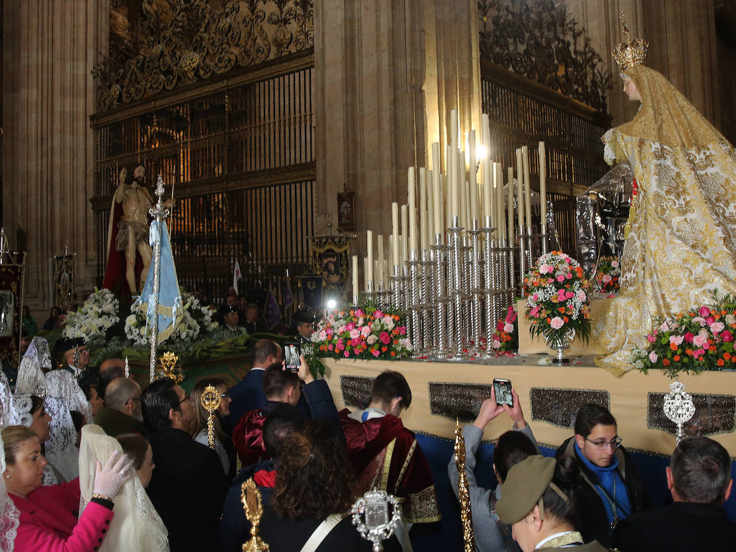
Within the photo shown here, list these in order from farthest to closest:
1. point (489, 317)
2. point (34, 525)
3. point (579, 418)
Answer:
point (489, 317), point (579, 418), point (34, 525)

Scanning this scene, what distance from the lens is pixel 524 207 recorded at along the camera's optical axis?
563cm

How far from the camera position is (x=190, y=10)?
46.5 feet

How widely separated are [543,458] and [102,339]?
25.6 ft

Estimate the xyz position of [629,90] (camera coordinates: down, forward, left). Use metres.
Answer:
(-1.36, 5.17, -1.92)

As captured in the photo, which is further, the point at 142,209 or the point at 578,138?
the point at 578,138

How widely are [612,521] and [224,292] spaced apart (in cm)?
1061

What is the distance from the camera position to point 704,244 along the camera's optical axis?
14.8ft

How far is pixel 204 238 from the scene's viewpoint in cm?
1317

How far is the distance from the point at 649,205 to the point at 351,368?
253 centimetres

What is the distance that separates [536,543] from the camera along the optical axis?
193 cm

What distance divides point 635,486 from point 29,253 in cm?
1558

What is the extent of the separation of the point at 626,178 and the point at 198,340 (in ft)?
17.7

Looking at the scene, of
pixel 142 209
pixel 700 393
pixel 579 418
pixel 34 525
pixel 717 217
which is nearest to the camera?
pixel 34 525

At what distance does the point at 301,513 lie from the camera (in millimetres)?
2203

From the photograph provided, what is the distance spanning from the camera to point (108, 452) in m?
2.52

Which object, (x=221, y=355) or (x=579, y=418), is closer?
(x=579, y=418)

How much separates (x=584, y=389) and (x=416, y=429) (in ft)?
4.32

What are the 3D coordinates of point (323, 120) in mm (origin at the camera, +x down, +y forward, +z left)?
(-2217, 10205, 629)

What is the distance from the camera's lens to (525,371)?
4551 millimetres

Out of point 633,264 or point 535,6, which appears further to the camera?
point 535,6

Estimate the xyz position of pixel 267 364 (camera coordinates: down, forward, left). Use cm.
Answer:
(59, 477, 67)

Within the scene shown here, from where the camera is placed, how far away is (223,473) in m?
3.28
